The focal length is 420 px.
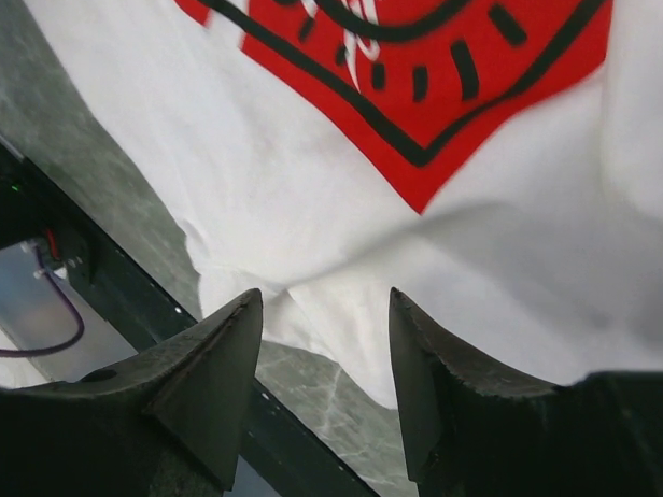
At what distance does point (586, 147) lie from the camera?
135 millimetres

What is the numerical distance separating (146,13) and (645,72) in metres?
0.23

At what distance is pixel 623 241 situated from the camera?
140 mm

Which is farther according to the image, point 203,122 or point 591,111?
point 203,122

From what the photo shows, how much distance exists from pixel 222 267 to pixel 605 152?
0.23 meters

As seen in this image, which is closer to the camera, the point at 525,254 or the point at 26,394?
the point at 26,394

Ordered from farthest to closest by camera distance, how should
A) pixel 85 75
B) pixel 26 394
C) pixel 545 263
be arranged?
pixel 85 75
pixel 545 263
pixel 26 394

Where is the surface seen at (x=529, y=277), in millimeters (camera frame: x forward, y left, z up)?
(165, -78, -11)

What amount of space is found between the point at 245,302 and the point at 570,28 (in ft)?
0.42

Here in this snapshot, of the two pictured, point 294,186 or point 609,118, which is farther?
point 294,186

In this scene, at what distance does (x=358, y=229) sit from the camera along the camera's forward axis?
0.684 ft

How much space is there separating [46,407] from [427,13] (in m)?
0.15

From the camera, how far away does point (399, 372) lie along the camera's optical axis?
0.12 m

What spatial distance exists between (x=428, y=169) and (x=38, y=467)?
0.15 metres

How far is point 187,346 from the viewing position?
93 millimetres

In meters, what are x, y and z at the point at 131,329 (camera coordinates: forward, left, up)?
(0.428, 0.201, -0.082)

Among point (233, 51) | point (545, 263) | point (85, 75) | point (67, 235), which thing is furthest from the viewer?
point (67, 235)

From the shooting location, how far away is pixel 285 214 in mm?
233

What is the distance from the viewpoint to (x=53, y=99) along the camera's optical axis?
1.083 ft

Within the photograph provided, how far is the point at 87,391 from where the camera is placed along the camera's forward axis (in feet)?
0.20

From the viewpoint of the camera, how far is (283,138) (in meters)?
0.21

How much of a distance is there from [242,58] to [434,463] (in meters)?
0.19

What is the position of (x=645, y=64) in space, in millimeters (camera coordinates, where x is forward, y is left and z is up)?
(118, -90, 53)
